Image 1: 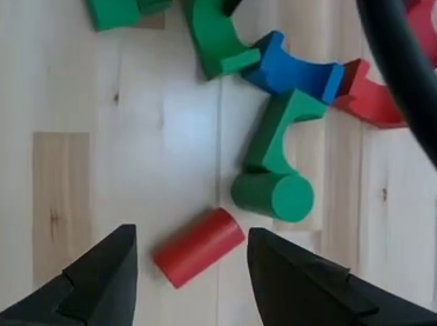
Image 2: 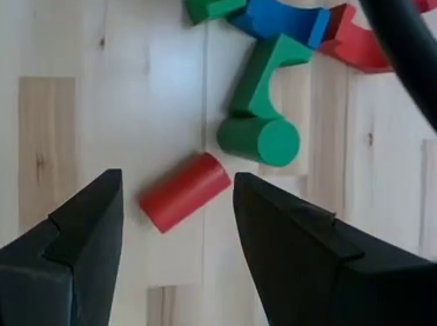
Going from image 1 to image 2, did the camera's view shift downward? yes
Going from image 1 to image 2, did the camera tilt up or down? down
